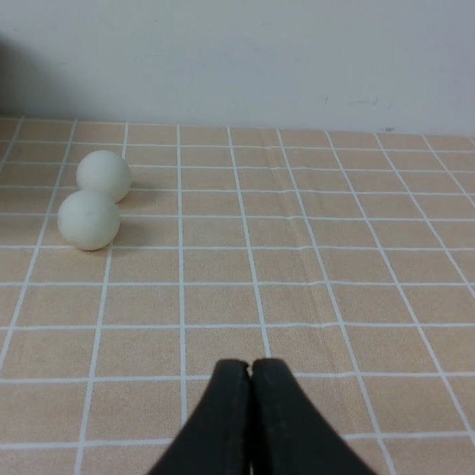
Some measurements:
i need the depth for the ball at 87,215 Answer: 38.0 centimeters
Set the gripper width for the ball at 87,215: how wide is it? Answer: 3.9 centimeters
